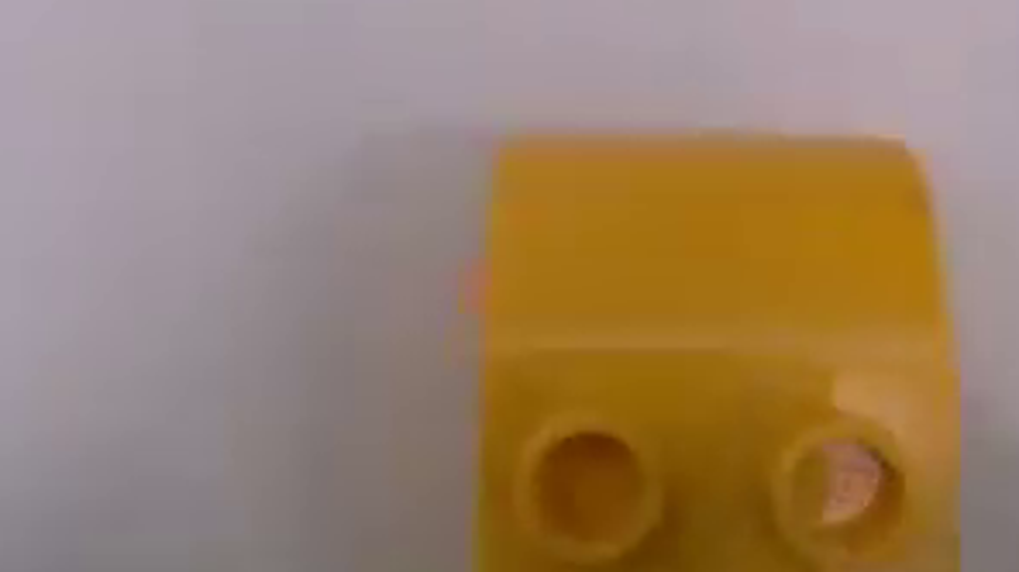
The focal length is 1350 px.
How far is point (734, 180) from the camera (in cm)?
9.7
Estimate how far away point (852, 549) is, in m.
0.08
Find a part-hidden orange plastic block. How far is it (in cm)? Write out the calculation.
Location: (721, 439)
Endpoints: (480, 528), (955, 528)
Apparent size = 955 − 480 = 475 px
Real size ≈ 3.0 cm
Depth = focal length × real size ÷ apparent size = 1350 × 3.0 ÷ 475 = 8.5 cm
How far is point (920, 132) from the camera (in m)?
0.11
